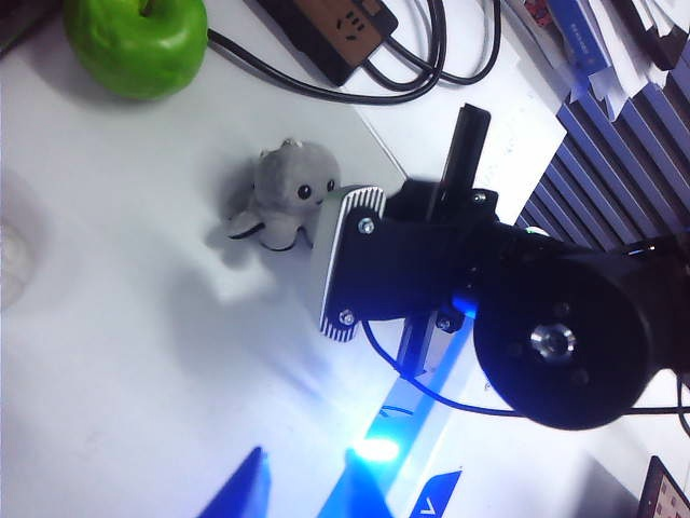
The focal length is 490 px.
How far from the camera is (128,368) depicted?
0.299 m

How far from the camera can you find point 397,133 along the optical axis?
1.466ft

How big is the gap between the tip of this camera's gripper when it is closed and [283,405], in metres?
0.261

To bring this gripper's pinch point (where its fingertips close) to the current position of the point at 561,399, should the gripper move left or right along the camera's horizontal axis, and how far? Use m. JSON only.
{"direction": "right", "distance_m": 0.085}

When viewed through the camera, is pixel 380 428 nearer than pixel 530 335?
No

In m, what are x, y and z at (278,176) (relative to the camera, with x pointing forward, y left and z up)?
(0.315, 0.049, 0.054)

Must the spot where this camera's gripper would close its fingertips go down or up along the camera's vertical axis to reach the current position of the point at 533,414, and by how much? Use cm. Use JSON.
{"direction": "down", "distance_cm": 2.1}

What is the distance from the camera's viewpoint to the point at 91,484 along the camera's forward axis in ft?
0.914

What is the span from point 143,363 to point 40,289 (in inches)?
2.83

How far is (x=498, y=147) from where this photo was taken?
518mm

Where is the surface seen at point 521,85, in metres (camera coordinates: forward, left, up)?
(0.557, -0.189, 0.198)

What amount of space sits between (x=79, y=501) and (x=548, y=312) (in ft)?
0.886

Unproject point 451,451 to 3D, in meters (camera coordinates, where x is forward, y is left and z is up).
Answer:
(0.407, -0.080, -0.159)

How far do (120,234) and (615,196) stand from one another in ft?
3.112

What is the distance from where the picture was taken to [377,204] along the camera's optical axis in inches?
8.62

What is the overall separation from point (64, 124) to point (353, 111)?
0.221m

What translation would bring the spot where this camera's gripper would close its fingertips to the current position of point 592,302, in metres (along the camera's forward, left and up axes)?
(0.074, -0.091, 0.023)

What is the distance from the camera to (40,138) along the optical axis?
11.71 inches

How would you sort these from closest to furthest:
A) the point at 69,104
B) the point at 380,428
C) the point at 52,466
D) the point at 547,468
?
the point at 52,466, the point at 69,104, the point at 380,428, the point at 547,468

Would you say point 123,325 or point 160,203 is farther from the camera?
point 160,203

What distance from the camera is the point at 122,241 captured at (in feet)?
1.020

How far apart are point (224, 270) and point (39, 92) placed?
156 millimetres

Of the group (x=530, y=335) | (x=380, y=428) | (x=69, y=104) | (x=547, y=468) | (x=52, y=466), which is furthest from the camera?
(x=547, y=468)

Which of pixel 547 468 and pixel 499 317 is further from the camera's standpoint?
pixel 547 468

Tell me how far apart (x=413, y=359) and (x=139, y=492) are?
0.594 ft

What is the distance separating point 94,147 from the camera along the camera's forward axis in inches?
12.31

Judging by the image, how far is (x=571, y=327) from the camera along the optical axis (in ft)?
0.570
